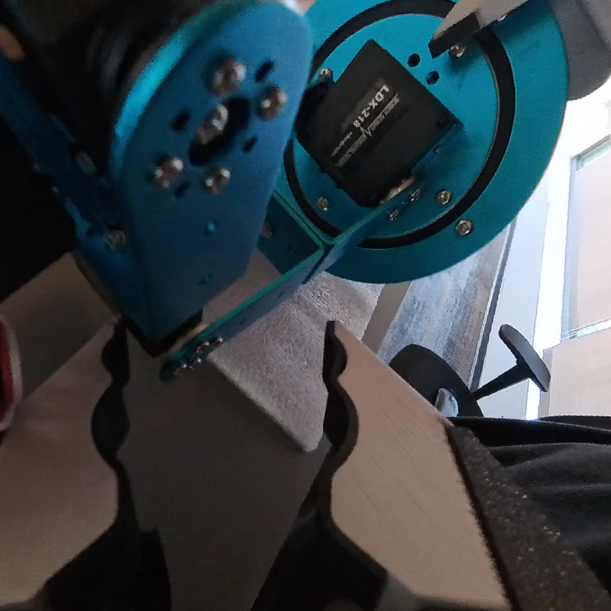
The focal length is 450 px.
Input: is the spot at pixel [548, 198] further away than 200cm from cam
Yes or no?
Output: Yes
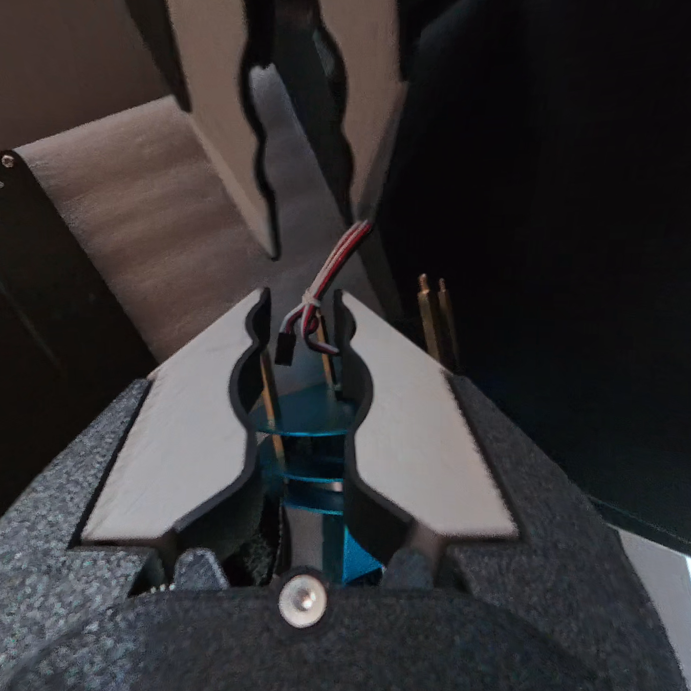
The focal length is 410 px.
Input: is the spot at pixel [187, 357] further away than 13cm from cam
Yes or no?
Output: No
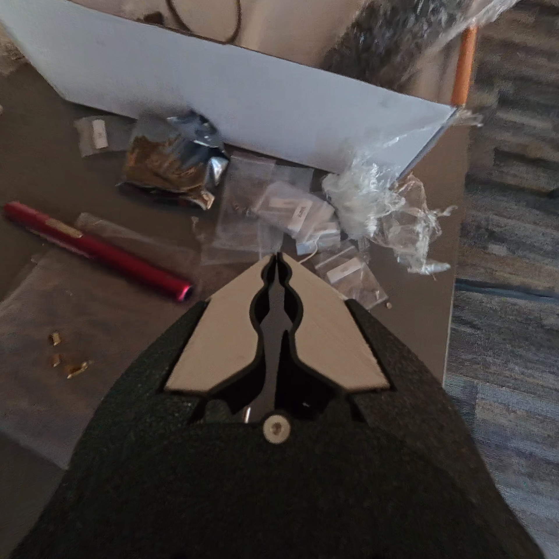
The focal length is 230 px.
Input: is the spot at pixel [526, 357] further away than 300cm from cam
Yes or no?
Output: No
